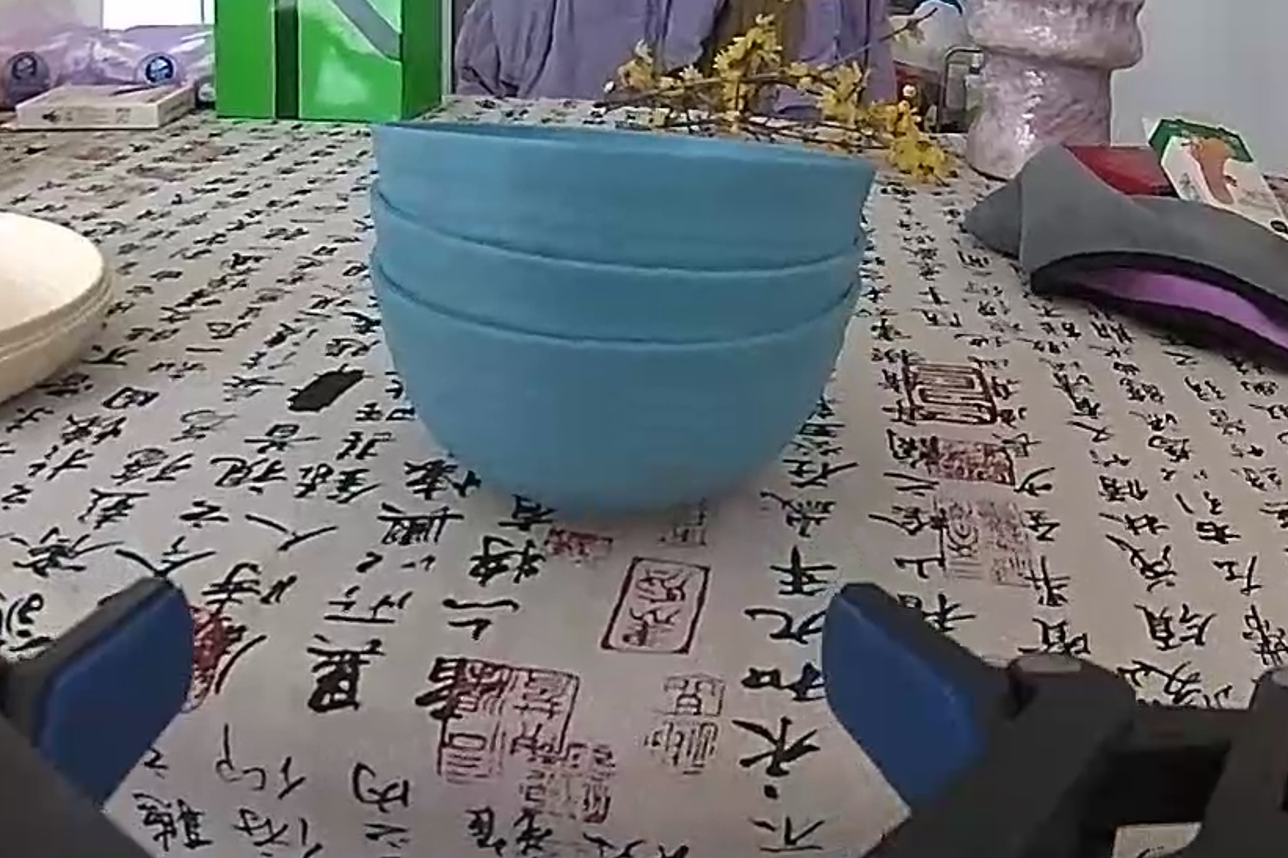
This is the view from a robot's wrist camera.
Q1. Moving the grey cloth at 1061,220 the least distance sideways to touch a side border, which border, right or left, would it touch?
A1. right

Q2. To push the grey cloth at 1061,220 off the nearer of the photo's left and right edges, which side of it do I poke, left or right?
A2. left

